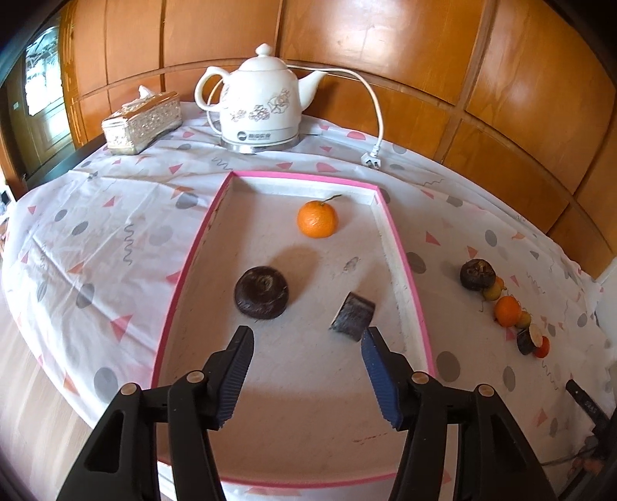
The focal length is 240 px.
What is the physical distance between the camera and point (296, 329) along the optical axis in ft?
0.590

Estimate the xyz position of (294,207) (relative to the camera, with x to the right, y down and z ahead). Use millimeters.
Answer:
(-14, -71, 271)

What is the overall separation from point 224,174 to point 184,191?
61 mm

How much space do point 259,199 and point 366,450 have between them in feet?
0.898

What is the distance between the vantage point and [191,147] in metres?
0.363

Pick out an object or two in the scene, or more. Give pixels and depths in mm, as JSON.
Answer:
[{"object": "tissue box", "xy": [142, 120], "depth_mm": 324}, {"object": "orange mandarin", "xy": [317, 218], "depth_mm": 223}, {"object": "white electric kettle", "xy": [262, 103], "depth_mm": 297}, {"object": "pink-rimmed white tray", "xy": [368, 257], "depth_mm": 237}, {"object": "dark round fruit", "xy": [262, 292], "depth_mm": 170}]

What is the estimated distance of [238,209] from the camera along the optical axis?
25.7 cm

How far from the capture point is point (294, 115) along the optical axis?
34.0cm

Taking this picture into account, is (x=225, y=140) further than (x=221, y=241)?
Yes

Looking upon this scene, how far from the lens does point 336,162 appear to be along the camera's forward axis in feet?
1.037

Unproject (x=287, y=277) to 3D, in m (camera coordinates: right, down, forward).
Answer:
(-0.017, 0.008, 0.210)

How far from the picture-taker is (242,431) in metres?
0.127

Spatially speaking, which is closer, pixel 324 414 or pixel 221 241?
pixel 324 414

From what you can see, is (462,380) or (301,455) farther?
(462,380)

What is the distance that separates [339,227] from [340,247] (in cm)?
3.2

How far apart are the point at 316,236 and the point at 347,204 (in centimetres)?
8.3

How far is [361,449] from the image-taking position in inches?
4.97

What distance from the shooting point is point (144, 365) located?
142 mm
